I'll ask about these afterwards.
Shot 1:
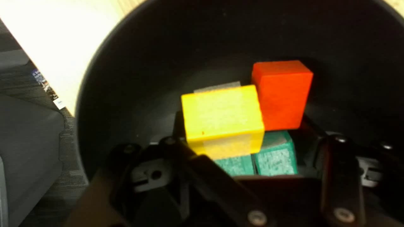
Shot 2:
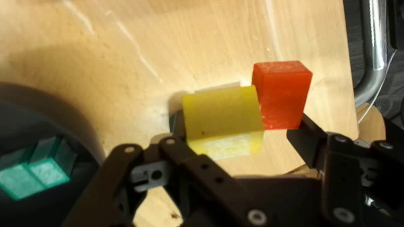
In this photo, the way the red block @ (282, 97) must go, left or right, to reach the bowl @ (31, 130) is left.
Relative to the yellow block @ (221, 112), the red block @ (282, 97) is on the right in the image.
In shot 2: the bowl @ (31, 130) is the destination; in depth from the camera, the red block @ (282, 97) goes farther
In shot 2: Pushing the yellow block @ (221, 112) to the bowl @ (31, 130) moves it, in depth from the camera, farther
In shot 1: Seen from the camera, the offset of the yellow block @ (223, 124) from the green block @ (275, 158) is 35 mm to the left, 22 mm up and 20 mm back.
